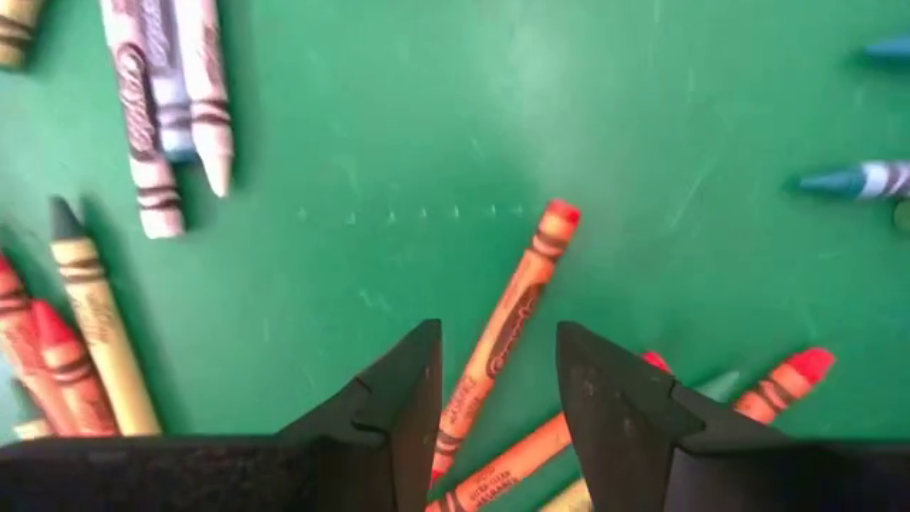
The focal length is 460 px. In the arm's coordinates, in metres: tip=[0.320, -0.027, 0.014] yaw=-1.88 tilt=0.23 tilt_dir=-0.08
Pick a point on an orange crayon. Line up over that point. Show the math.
Orange crayon: at (508, 330)
Going straight down, the gripper lands at: (500, 326)
Error right in the picture ≈ 0.003 m
Error up in the picture ≈ -0.001 m
Picture right, in the arm's axes = (cos(yaw), sin(yaw)) = (cos(-1.88), sin(-1.88)) = (-0.304, -0.953)
Picture up, in the arm's axes = (-sin(yaw), cos(yaw)) = (0.953, -0.304)
Move = error right × picture right + error up × picture up = 0.003 × (-0.304, -0.953) + (-0.001) × (0.953, -0.304) = (-0.002, -0.003) m
New position = tip + move = (0.320, -0.027) + (-0.002, -0.003) = (0.318, -0.030) m
Length of the move = √((-0.002)² + (-0.003)²) = 0.004 m
Lined up before the move (within 0.02 m)? 0.004 < 0.02, so yes
